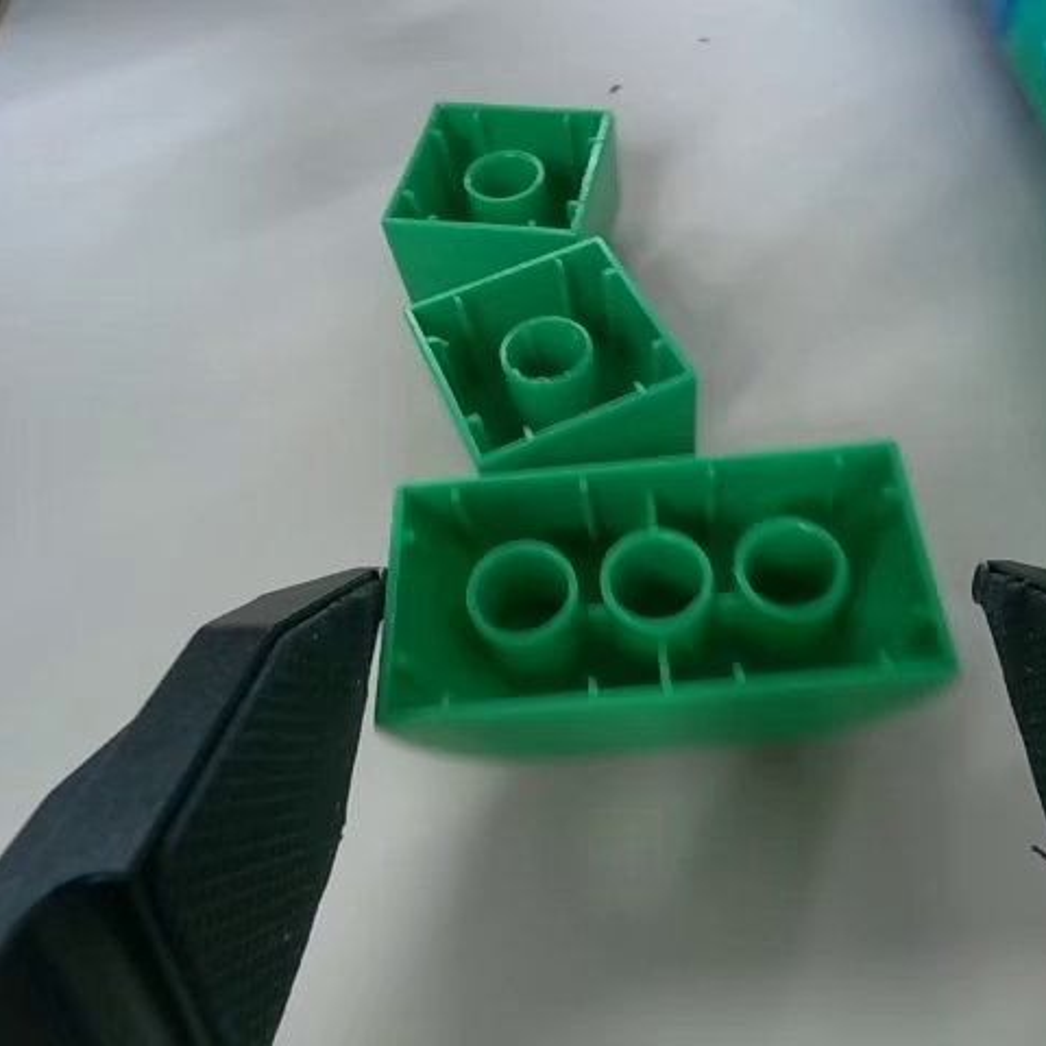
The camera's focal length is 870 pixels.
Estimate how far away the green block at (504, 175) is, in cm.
14.7
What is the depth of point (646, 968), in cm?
10.3
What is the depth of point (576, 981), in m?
0.103
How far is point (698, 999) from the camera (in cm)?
10.1
